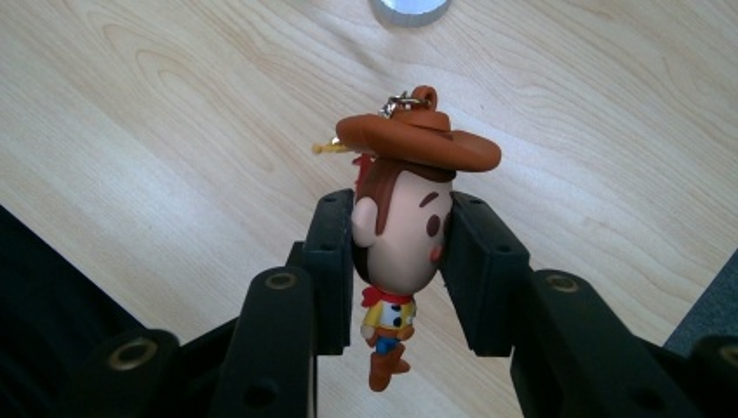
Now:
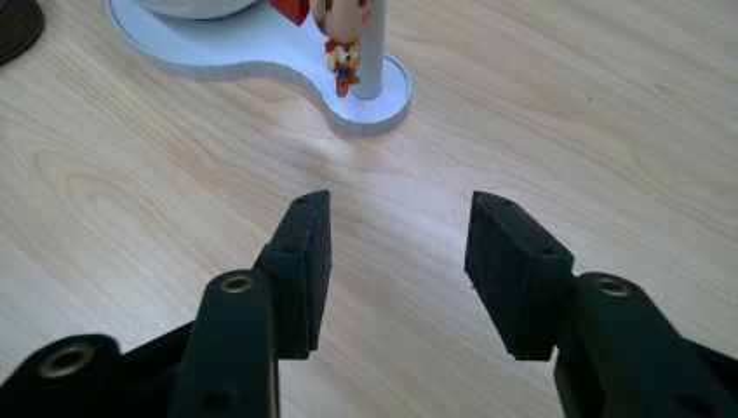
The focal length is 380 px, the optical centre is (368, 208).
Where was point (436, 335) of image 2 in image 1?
hidden
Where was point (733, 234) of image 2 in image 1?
[733, 143]
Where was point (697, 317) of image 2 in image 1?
[673, 212]
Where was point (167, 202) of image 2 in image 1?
[227, 82]
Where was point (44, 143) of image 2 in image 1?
[109, 17]
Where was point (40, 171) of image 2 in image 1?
[112, 45]
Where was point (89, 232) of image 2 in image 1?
[163, 105]
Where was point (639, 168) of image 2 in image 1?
[665, 75]
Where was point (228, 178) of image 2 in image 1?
[280, 61]
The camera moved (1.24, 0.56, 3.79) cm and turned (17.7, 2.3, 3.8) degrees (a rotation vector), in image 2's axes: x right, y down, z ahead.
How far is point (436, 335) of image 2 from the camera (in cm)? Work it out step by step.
Match in image 1: hidden, so can't triangulate
Depth by eye ~ 20.5 cm
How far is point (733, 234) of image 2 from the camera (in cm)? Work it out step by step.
Match in image 1: (733, 143)
Lens distortion: small
Without the rotation = (733, 143) rotated by (-17.7, -2.3, -3.8) degrees = (699, 239)
Shift in x = 699 - 733 = -34 px
Pixels from centre = 699 - 368 = 331 px
Depth = (focal length * move right - pixels from centre * move ahead) / shift = (380 * 1.24 - 331 * 3.79) / (-34) = (471.2 - 1254.49) / (-34) = -783.29 / (-34) = 23.0 cm
